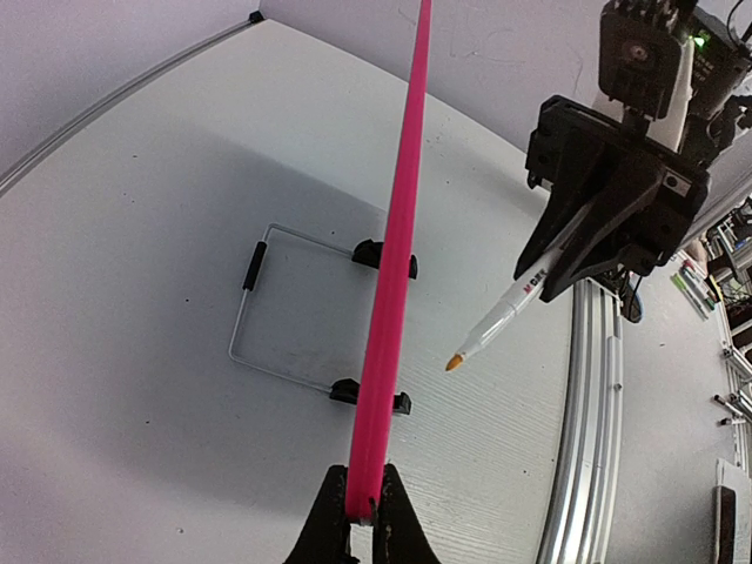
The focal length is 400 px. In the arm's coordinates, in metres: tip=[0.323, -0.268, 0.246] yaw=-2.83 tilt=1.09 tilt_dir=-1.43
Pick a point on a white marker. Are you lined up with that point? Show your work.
White marker: pixel (505, 311)
Where the gripper would land if lowered straight down: (271, 504)
Gap right in the picture ≈ 0.055 m
Gap up in the picture ≈ 0.060 m
Picture right, in the arm's axes = (cos(yaw), sin(yaw)) = (cos(-2.83), sin(-2.83)) = (-0.952, -0.307)
Picture up, in the arm's axes = (-sin(yaw), cos(yaw)) = (0.307, -0.952)
Move = gap right × picture right + gap up × picture up = 0.055 × (-0.952, -0.307) + 0.060 × (0.307, -0.952) = (-0.034, -0.074) m
Target = tip + move = (0.323, -0.268) + (-0.034, -0.074) = (0.289, -0.342) m
Length of the move = √((-0.034)² + (-0.074)²) = 0.081 m
Lined up (within 0.02 m)? 0.081 ≥ 0.02, so no
